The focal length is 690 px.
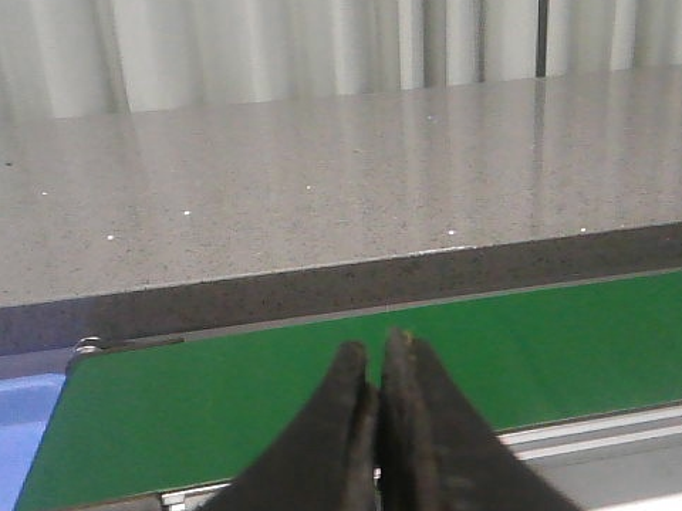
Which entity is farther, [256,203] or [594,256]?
[256,203]

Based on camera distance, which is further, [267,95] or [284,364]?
[267,95]

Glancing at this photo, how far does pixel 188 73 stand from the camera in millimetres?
1142

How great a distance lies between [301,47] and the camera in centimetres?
116.3

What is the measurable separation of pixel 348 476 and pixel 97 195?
0.746 meters

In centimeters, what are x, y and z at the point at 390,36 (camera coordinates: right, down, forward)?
(8.2, -36.8, 115.6)

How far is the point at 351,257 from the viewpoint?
565mm

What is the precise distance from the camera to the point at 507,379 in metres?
0.438

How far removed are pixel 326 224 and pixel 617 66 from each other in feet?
2.661

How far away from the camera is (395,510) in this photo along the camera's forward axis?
0.094m

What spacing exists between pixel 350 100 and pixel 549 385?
79.3 cm

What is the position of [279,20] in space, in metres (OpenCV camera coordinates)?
(-0.099, -0.379, 1.123)

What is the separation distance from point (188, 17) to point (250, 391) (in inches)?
32.63

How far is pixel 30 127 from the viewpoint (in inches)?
43.65

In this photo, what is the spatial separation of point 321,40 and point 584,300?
76.6 centimetres

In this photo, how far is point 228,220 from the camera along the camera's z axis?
665 millimetres

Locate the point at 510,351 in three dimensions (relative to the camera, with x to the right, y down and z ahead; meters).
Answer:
(0.115, 0.065, 0.466)

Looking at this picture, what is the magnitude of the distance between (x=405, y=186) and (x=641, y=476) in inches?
14.35

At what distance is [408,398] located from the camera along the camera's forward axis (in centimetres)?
9.5

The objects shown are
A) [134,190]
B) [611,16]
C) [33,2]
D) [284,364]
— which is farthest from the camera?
[611,16]

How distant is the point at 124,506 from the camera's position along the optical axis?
14.79 inches

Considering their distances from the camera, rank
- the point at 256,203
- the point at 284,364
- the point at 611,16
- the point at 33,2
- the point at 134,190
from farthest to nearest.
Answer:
the point at 611,16
the point at 33,2
the point at 134,190
the point at 256,203
the point at 284,364

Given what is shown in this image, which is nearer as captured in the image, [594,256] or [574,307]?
[574,307]
